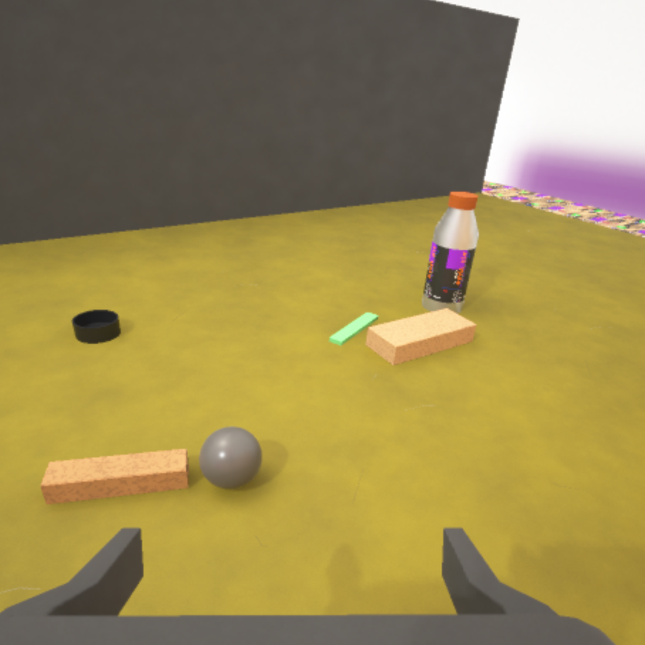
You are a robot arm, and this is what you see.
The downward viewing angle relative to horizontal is 26 deg.
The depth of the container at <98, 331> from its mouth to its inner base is 0.013 m.
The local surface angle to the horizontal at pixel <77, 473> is 1 deg.
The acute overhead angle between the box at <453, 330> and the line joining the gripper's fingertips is 33 deg.
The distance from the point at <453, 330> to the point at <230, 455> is 0.286 m.
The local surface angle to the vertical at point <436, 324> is 90 deg.
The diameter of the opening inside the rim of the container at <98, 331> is 0.038 m.
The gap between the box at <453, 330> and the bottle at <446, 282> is 0.030 m.
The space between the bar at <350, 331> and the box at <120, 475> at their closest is 0.213 m.
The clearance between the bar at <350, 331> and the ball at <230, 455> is 0.189 m.
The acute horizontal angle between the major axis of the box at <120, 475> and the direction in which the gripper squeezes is 13 deg.
